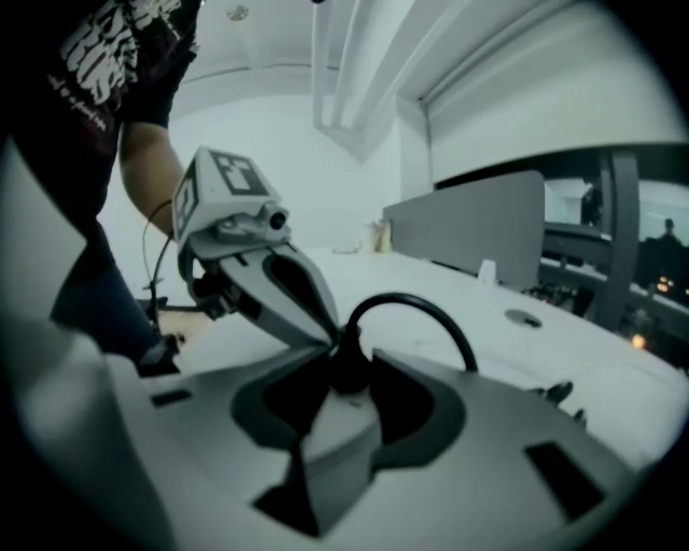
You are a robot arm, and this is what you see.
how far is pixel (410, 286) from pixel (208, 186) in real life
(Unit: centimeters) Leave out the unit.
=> 35.8
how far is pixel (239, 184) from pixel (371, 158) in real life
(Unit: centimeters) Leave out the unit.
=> 151.0
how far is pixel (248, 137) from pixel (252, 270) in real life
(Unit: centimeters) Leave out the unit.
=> 206.5
